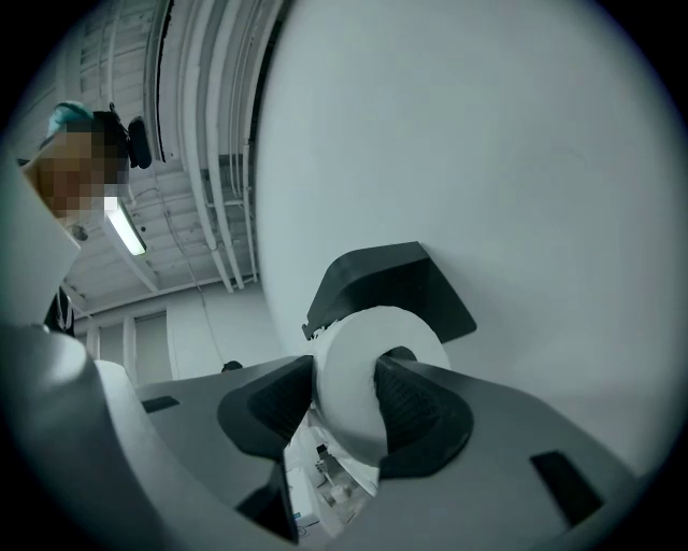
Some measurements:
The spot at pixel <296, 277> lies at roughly 56cm from the camera.
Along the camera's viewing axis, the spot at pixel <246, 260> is 213cm out.
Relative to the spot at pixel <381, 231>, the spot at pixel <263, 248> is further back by 99cm.
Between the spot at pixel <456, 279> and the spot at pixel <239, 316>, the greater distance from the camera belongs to the spot at pixel <239, 316>.
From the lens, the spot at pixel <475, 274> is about 11cm away.
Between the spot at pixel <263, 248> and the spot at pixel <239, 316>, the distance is 138cm.
